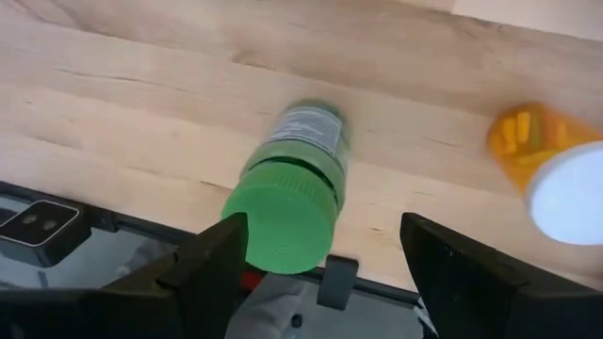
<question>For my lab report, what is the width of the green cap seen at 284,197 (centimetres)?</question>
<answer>4.2 cm</answer>
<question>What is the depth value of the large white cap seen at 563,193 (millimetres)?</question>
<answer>117 mm</answer>
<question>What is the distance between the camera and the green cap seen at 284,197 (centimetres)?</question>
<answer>11.0 cm</answer>
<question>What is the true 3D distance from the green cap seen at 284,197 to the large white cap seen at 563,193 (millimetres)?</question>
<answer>108 mm</answer>
